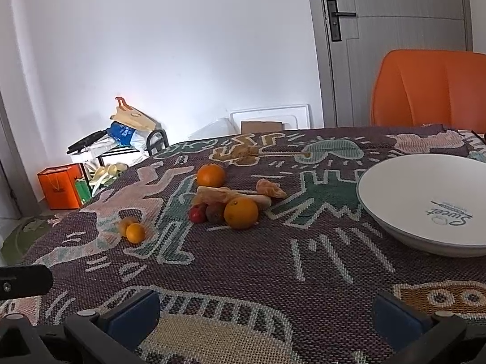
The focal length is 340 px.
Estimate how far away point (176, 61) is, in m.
1.82
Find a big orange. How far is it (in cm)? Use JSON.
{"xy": [243, 211], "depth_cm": 37.1}
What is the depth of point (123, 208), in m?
0.47
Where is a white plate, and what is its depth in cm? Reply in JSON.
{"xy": [444, 205], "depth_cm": 35.1}
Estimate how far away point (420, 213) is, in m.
0.34
